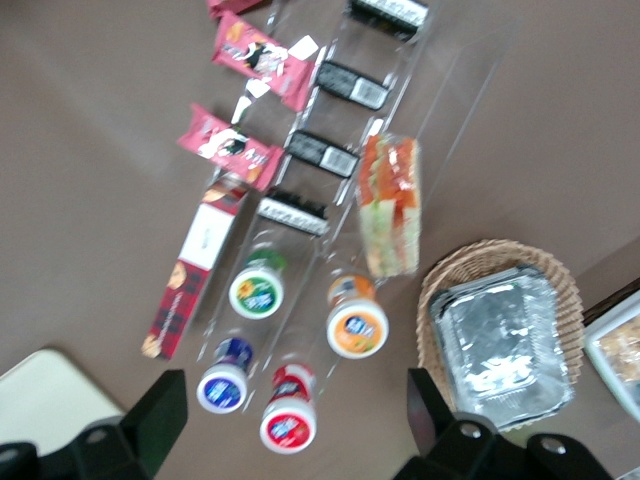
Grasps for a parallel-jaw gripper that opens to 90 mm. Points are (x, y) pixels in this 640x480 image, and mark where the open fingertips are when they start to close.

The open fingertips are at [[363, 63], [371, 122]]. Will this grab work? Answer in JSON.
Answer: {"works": true}

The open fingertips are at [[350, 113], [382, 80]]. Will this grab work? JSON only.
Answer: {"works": true}

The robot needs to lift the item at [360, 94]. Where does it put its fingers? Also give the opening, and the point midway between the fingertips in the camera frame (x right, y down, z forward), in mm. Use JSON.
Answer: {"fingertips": [[340, 111], [358, 64]], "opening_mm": 50, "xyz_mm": [27, -160, 404]}

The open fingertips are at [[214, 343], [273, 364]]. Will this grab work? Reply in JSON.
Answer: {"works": false, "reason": "slips"}

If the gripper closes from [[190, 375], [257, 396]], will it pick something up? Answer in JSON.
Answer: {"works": true}

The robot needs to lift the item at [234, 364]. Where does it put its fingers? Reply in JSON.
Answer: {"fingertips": [[197, 367], [256, 387]]}

